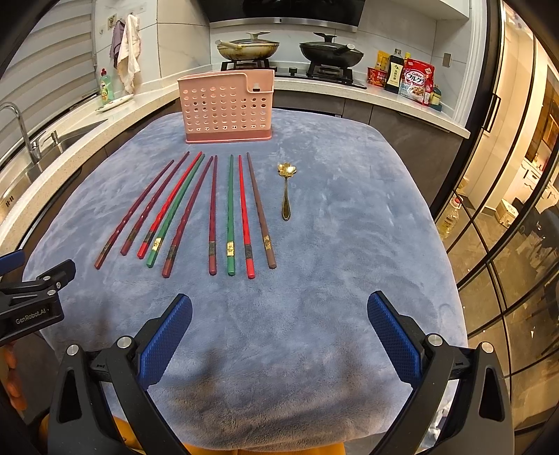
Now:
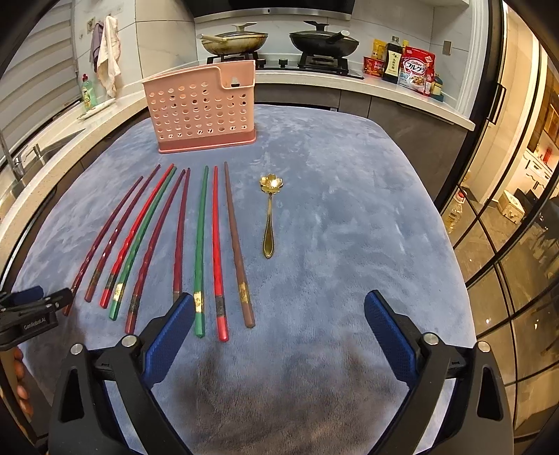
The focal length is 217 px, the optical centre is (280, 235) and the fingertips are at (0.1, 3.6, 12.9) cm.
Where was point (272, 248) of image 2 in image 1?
[289, 214]
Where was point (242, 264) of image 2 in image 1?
[265, 224]
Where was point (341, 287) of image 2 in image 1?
[342, 243]
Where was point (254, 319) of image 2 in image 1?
[276, 262]
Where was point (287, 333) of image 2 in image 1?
[301, 273]
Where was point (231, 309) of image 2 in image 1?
[256, 256]
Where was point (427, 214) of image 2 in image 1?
[414, 200]
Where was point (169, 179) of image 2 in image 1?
[199, 163]
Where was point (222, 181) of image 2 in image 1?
[246, 166]
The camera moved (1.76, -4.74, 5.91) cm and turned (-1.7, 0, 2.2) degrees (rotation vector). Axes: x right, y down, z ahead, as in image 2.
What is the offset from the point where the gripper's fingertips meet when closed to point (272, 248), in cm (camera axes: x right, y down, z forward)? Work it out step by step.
Same point in image 1: (289, 214)
Lens distortion: small
With the camera's turn undone = (289, 214) rotated by (1.7, 0, -2.2) degrees = (288, 207)
Parallax in y = 207 - 248 = -41 px
Pixels from centre = 207 - 235 = -28 px
Depth = (focal length · move down - pixels from centre · move ahead) / parallax = (217 · (-4.74) - (-28) · 5.91) / (-41) = (-1028.58 - (-165.48)) / (-41) = -863.1 / (-41) = 21.1 cm
Right of the camera = (x - centre x) · depth / focal length = (272 - 280) · 21.1 / 217 = -0.8 cm
Down from the camera = (y - centre y) · depth / focal length = (248 - 235) · 21.1 / 217 = 1.3 cm
From the fingertips = (right, down, depth) - fingertips = (-0.8, 1.3, 21.1) - (0.1, 3.6, 12.9) = (-0.9, -2.3, 8.2) cm
If I closed now, would that point be between the fingertips? no
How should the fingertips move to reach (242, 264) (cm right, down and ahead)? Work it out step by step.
Same point in image 1: (265, 224)
Lens distortion: small
With the camera's turn undone = (265, 224) rotated by (1.7, 0, -2.2) degrees = (264, 218)
Parallax in y = 218 - 264 = -46 px
Pixels from centre = 218 - 235 = -17 px
Depth = (focal length · move down - pixels from centre · move ahead) / parallax = (217 · (-4.74) - (-17) · 5.91) / (-46) = (-1028.58 - (-100.47)) / (-46) = -928.11 / (-46) = 20.2 cm
Right of the camera ≈ -3.7 cm
Down from the camera ≈ 2.8 cm
From the fingertips = (right, down, depth) - fingertips = (-3.7, 2.8, 20.2) - (0.1, 3.6, 12.9) = (-3.8, -0.8, 7.3) cm
If I closed now, would that point be between the fingertips? no
